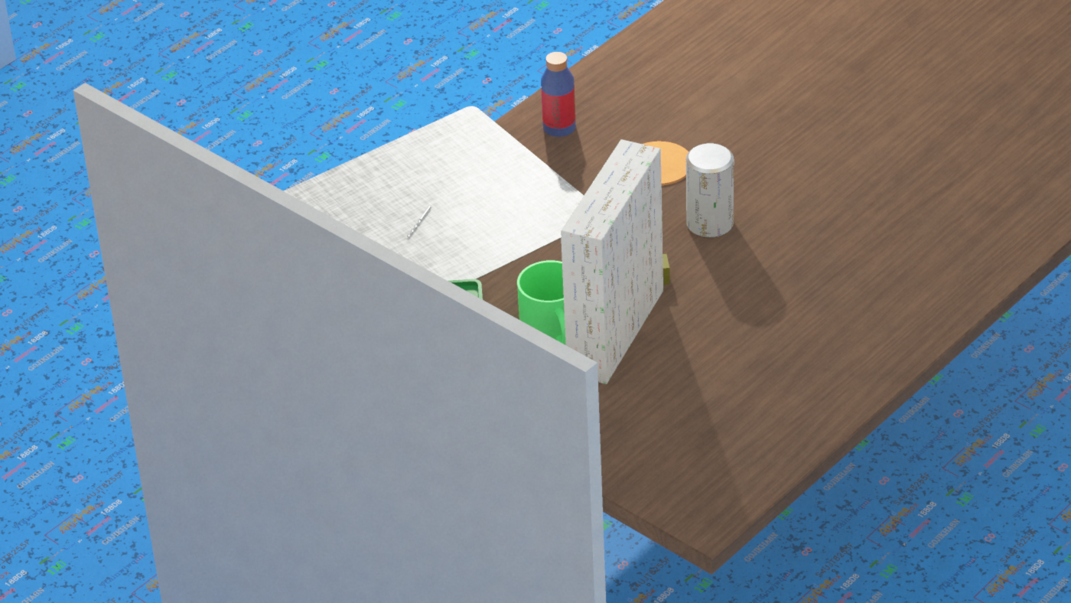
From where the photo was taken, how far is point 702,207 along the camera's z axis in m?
4.205

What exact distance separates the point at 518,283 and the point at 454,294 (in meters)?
0.626

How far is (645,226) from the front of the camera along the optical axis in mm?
4015

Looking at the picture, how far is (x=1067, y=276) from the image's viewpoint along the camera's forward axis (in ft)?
16.775

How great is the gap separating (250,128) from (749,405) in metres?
1.794

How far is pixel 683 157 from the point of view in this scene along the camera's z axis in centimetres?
437.8

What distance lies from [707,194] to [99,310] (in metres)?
1.380

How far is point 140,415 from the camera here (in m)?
4.090

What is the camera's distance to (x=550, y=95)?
438.8cm

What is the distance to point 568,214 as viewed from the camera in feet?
14.086

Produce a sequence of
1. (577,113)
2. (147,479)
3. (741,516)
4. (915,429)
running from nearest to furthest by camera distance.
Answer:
(741,516), (147,479), (577,113), (915,429)

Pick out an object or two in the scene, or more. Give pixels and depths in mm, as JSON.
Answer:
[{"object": "box", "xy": [613, 256], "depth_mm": 3921}]

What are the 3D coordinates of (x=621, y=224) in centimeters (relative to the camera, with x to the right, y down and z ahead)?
(11.1, -9.9, 391.9)

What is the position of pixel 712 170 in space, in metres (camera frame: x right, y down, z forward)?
(0.243, -0.180, 4.164)

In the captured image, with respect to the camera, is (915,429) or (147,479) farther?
(915,429)

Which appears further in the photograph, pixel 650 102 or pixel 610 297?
pixel 650 102

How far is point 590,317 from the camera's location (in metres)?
3.954

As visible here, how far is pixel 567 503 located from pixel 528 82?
2.204 m
